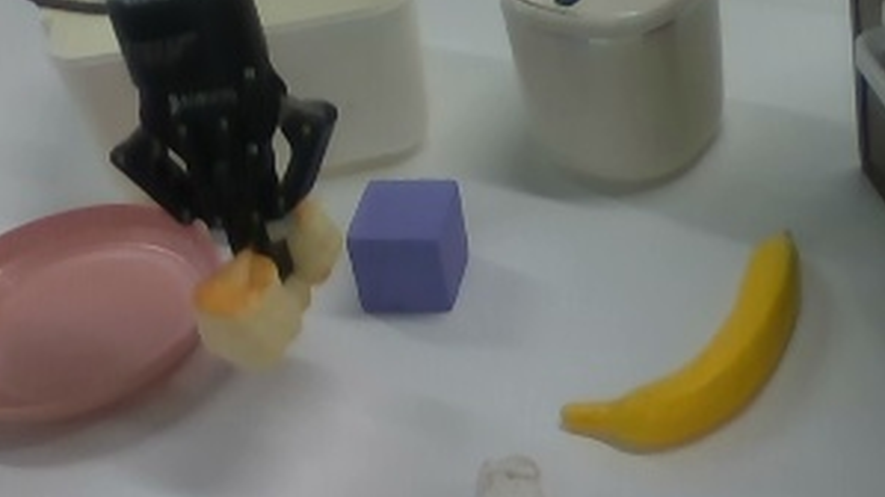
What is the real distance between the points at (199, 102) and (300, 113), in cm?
5.5
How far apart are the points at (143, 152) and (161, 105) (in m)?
0.037
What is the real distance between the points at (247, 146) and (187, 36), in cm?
7.5
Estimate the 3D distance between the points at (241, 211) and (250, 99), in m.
0.078
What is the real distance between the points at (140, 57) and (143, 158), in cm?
7.5
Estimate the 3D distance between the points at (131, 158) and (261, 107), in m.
0.087
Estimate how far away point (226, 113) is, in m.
0.959
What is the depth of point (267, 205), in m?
0.983
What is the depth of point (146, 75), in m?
0.939
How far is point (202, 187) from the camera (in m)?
0.979
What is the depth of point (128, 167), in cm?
99.1
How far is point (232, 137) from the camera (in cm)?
96.0
